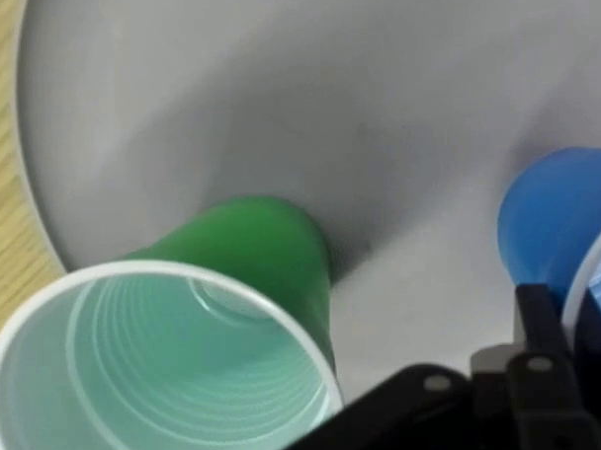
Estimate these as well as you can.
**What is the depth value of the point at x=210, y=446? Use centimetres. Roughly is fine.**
23 cm

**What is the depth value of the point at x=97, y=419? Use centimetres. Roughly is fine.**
22 cm

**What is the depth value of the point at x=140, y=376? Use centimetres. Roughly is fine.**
24 cm

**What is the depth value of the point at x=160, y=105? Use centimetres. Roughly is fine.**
29 cm

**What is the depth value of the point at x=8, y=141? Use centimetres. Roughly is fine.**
30 cm

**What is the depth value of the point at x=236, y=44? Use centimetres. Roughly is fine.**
28 cm

